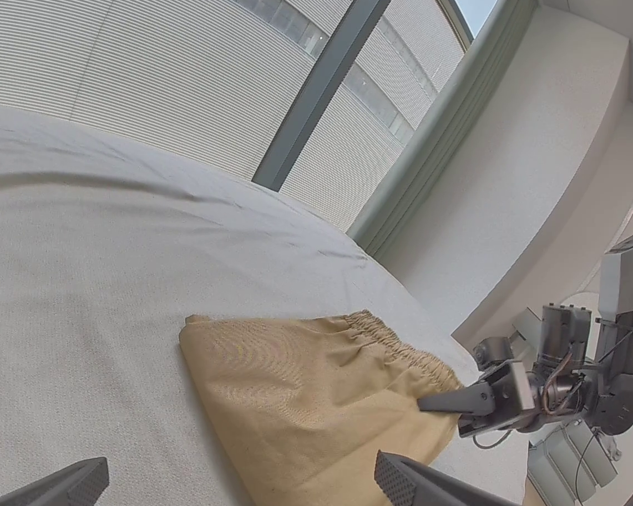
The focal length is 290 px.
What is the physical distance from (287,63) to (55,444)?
159.0 centimetres

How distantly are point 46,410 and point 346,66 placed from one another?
5.355 feet

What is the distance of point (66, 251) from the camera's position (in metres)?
0.239

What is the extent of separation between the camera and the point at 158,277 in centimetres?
30.6

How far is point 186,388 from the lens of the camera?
0.203 meters

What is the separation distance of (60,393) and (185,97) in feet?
4.191

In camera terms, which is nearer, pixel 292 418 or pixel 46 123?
pixel 292 418

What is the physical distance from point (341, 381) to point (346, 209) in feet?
5.656

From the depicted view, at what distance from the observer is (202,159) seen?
1285 mm

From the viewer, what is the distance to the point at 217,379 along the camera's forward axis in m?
0.197

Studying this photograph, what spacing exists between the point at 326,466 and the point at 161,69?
1.340 meters

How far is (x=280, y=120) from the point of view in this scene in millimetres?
1451

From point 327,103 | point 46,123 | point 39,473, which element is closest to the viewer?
point 39,473

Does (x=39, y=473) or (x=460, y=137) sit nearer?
(x=39, y=473)

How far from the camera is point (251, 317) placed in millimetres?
352

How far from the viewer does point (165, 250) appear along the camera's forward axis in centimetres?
36.3

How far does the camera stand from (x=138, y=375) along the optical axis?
0.183 meters

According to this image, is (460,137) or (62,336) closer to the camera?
(62,336)

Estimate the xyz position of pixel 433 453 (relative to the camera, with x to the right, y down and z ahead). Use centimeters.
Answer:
(10.3, 15.0, 19.4)

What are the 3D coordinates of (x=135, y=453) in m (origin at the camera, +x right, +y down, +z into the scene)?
(-0.113, 0.128, 0.130)

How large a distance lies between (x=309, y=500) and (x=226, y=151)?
144.2 cm

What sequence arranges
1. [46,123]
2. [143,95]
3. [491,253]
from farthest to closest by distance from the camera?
[491,253] → [143,95] → [46,123]

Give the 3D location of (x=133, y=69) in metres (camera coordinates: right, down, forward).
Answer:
(-0.636, -0.754, 0.893)
